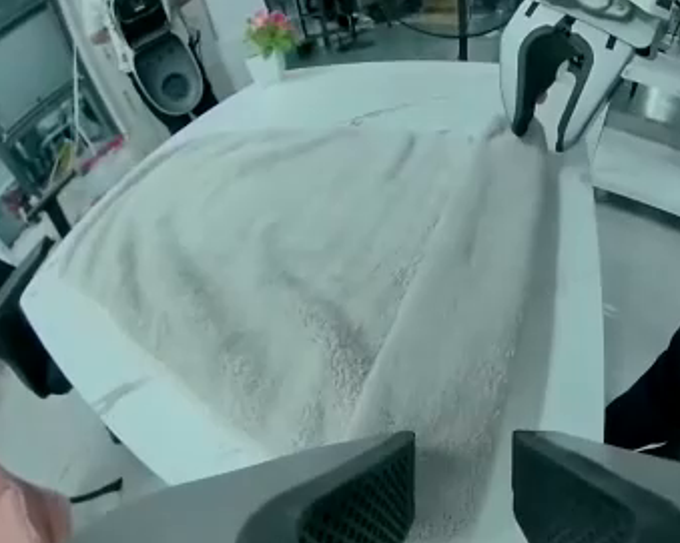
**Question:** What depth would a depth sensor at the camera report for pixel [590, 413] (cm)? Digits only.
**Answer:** 10.0

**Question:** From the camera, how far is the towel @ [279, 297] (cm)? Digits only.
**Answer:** 20.8

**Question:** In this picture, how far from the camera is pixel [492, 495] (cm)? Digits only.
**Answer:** 9.9

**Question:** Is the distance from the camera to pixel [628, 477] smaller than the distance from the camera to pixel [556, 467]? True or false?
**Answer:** True.

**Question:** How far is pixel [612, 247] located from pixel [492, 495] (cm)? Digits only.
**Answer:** 127.2

